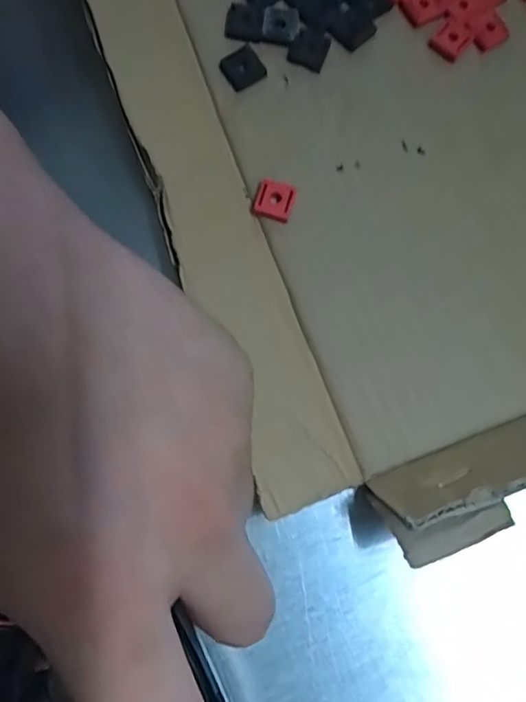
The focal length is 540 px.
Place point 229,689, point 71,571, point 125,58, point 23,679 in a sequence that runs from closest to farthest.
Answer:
1. point 71,571
2. point 23,679
3. point 229,689
4. point 125,58

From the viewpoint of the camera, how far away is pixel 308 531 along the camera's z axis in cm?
17.6

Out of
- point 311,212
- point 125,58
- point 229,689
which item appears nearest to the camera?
point 229,689

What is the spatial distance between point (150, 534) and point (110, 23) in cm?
26.5

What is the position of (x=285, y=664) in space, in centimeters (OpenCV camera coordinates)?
(0.7, 9.7, 16.8)

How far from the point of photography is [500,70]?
21.0 cm

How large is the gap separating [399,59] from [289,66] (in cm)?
4.3

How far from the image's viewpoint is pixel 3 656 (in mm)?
137

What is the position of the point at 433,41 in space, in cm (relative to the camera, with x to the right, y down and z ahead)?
(6.6, -11.9, 20.9)

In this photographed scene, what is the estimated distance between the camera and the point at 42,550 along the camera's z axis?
0.100 meters

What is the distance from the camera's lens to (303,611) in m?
0.171

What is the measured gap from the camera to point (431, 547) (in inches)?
6.13

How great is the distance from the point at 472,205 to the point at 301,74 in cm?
8.2

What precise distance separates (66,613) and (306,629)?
92mm

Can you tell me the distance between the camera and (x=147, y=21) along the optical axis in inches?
11.26

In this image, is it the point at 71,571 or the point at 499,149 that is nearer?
the point at 71,571

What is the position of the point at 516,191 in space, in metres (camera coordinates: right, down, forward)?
(0.098, -0.062, 0.211)

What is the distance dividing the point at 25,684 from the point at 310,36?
0.746 ft

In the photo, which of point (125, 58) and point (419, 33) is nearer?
point (419, 33)

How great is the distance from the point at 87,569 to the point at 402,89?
0.642 feet

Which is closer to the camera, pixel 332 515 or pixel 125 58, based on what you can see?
pixel 332 515

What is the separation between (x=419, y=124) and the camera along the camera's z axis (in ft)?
0.675

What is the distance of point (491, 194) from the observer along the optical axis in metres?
0.211
